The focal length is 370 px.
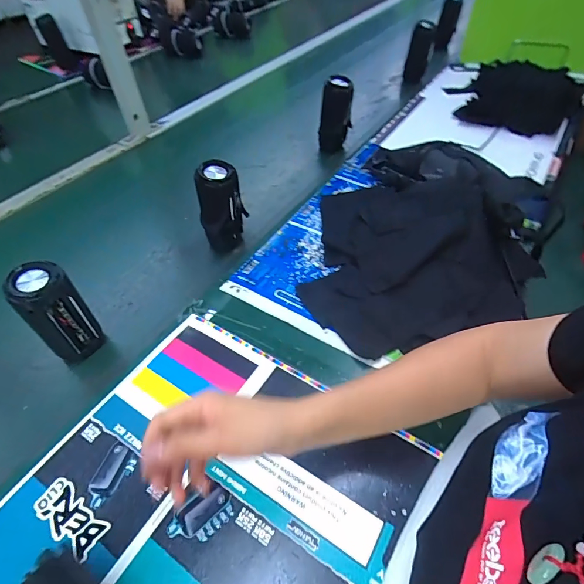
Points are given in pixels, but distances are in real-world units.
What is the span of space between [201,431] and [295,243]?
39.2cm

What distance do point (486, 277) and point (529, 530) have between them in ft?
1.272

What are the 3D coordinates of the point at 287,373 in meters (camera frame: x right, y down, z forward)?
(-0.006, 0.105, 0.473)

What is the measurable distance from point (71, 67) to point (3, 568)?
1.333 meters

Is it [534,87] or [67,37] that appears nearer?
[534,87]

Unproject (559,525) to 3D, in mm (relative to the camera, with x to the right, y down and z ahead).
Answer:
(127, 111, 176)

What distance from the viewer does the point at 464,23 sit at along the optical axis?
113.2cm

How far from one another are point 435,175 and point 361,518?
59.2cm

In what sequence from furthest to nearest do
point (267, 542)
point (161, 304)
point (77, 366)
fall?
1. point (161, 304)
2. point (77, 366)
3. point (267, 542)

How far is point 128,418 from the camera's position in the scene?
437 mm

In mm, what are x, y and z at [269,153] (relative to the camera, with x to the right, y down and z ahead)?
(-51, -313, 831)

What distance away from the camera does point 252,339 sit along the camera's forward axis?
19.96 inches

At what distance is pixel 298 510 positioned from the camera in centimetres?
37.2

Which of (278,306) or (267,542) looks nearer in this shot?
(267,542)

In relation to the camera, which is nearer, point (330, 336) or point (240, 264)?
point (330, 336)

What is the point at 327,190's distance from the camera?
0.729 metres

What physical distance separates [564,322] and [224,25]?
1.406 meters

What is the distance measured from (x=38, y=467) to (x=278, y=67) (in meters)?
1.130

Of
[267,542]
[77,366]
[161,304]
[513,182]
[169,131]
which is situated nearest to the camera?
[267,542]

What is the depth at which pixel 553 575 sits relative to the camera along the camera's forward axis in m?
0.162

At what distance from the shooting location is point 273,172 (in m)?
0.795

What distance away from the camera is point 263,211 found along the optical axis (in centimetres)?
71.7

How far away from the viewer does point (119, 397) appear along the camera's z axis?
0.453 m
